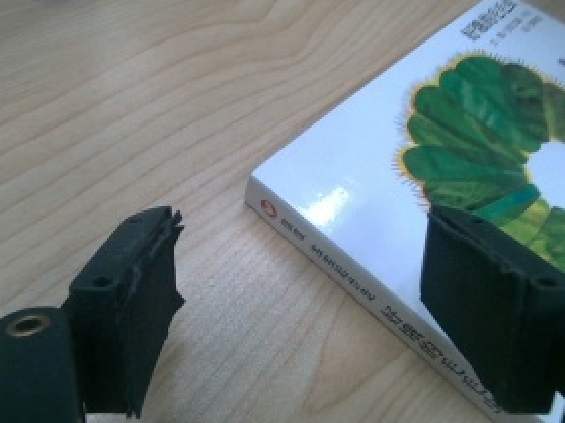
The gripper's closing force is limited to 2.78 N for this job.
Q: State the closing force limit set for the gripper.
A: The gripper's closing force limit is 2.78 N.
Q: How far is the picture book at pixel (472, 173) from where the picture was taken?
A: Approximately 14.7 cm.
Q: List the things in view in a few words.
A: Book, wooden table, black gripper fingers
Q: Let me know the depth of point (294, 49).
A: Approximately 18.9 cm.
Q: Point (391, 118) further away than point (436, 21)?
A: No.
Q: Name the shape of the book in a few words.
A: Rectangular, flat slab
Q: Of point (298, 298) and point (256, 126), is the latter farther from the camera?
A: Yes.
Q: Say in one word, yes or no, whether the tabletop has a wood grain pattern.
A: Yes
